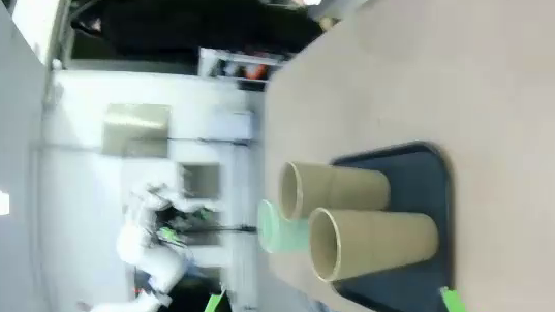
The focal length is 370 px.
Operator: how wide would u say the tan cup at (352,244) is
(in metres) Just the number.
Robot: 0.073
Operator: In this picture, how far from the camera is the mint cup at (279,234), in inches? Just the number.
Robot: 23.6
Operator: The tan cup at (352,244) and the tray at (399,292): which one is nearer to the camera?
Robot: tan cup
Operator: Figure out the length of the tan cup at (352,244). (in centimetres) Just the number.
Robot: 17.1
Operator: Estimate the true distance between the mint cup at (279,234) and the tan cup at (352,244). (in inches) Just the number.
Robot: 8.4
